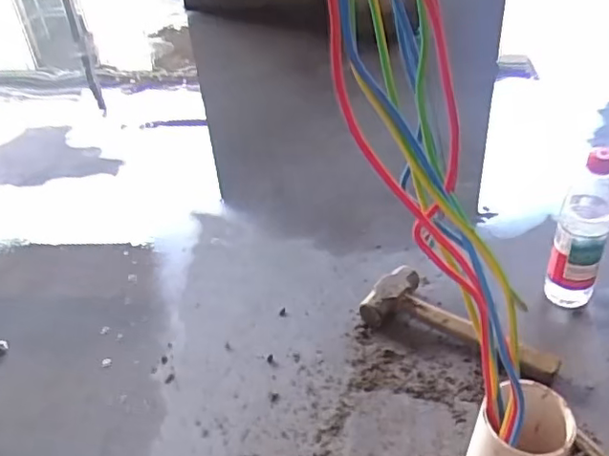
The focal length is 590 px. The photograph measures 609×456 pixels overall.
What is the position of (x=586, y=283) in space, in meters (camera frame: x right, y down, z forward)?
(0.374, 0.074, 0.759)

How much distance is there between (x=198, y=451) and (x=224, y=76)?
1168 millimetres

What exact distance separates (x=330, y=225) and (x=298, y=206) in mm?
93

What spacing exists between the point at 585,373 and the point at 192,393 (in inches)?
18.89

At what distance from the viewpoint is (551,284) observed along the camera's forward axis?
0.799 metres

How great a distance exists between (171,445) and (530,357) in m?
0.436

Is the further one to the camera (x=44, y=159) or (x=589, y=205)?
(x=44, y=159)

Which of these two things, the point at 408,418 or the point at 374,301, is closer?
the point at 408,418

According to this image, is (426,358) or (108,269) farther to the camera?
(108,269)

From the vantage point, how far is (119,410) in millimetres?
720

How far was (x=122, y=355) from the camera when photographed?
0.788 metres

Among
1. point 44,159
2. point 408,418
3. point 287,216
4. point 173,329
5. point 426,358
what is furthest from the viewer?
point 44,159

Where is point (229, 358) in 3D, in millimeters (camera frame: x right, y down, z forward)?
(-94, 167, 760)

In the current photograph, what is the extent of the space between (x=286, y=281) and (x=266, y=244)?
0.356 feet

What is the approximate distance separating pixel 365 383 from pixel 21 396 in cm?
42.5

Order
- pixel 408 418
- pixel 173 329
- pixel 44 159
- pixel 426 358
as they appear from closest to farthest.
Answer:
pixel 408 418 → pixel 426 358 → pixel 173 329 → pixel 44 159

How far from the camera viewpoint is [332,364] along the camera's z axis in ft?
2.420

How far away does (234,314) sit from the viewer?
82.5 cm

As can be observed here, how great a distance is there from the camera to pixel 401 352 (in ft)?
2.434

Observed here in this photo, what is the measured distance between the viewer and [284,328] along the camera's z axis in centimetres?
79.7

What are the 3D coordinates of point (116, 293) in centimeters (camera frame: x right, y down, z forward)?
(-27.3, 9.8, 88.7)

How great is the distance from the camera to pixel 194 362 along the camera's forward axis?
2.509 feet

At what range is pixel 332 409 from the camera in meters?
0.681
